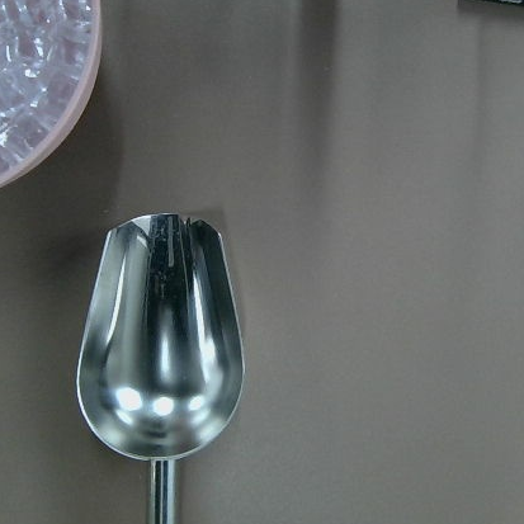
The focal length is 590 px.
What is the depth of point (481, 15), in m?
0.400
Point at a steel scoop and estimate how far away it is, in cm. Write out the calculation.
Location: (160, 341)
Opposite edges: (77, 366), (242, 390)
Span in the image = sqrt((242 - 77)^2 + (390 - 366)^2) = 167 px
Physical span ≈ 9.7 cm
Depth = focal length * physical span / span in the image = 590 * 9.7 / 167 = 34.3 cm
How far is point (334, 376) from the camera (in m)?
0.396
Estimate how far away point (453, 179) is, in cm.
40.0
